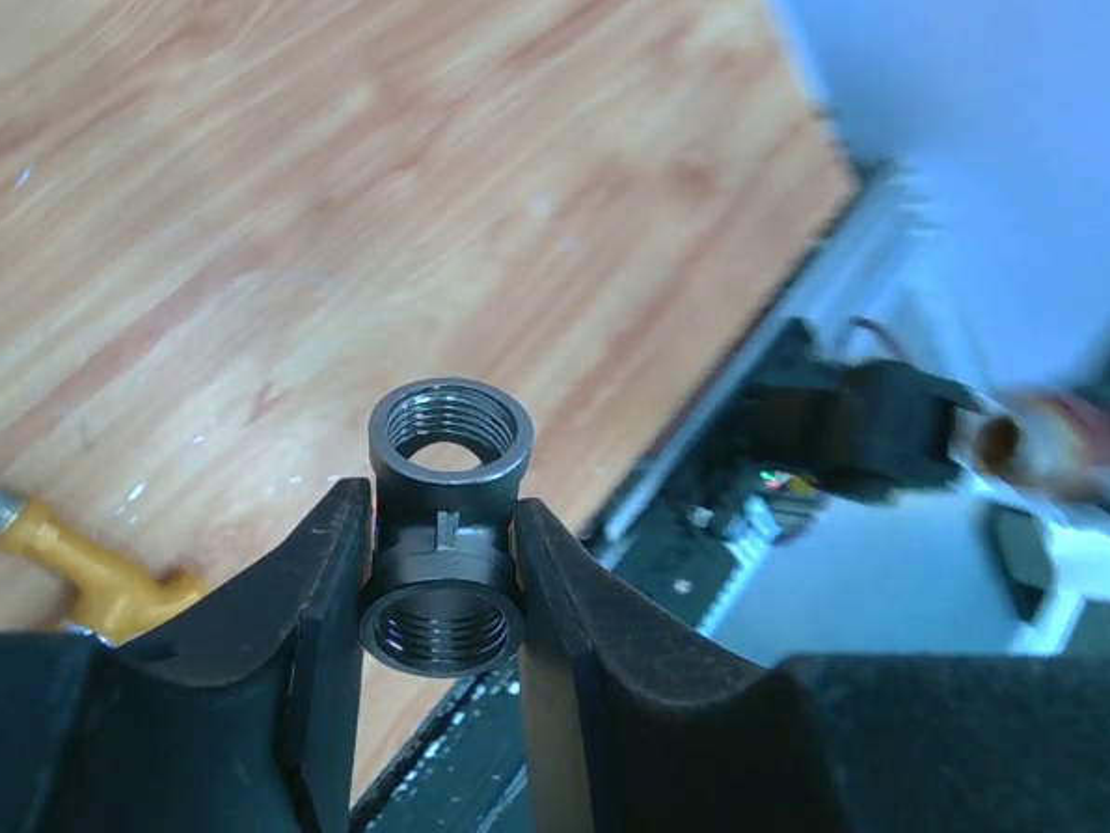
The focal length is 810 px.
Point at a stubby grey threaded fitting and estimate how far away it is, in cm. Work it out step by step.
Position in the image: (440, 599)
Endpoints: (440, 676), (454, 378)
Apparent size = sqrt((454 - 440)^2 + (676 - 378)^2) = 298 px
True size ≈ 4.8 cm
Distance = focal length * true size / apparent size = 810 * 4.8 / 298 = 13.0 cm
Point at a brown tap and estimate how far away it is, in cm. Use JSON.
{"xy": [127, 600], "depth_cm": 35.4}
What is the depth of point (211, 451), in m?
0.396
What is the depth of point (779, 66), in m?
0.614
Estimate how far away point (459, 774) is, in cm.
48.0
